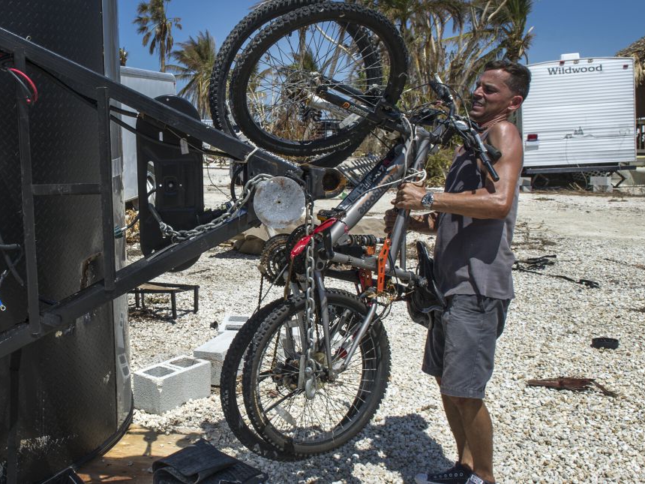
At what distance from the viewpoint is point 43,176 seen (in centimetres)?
308

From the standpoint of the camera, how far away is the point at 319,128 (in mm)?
3787

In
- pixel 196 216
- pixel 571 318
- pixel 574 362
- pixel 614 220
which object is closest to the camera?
pixel 196 216

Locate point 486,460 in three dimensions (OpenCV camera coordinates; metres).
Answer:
(0.82, 1.09, 3.31)

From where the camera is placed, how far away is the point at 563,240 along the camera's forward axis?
1120 centimetres

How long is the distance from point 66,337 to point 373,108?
199 cm

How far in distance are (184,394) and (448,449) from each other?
1.78 meters

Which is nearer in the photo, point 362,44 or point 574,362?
point 362,44

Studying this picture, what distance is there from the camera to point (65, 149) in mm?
3185

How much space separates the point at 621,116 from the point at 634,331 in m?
14.2

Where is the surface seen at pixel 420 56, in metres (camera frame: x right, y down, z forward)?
(3.73, -7.07, 25.09)

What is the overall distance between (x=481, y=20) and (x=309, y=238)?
1050 inches

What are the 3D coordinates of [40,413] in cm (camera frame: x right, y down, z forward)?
(-142, 86, 323)

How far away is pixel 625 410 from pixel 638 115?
24.5m

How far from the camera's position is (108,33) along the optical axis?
11.6 feet

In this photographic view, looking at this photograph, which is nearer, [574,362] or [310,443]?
[310,443]

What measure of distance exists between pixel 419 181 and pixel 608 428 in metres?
2.14

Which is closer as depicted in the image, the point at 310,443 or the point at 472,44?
the point at 310,443

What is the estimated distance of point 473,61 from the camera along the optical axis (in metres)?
26.8

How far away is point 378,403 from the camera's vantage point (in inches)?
137

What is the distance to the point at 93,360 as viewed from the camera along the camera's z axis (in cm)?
355

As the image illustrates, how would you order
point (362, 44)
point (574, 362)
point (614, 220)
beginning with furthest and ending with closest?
point (614, 220) → point (574, 362) → point (362, 44)

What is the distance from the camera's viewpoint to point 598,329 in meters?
6.30
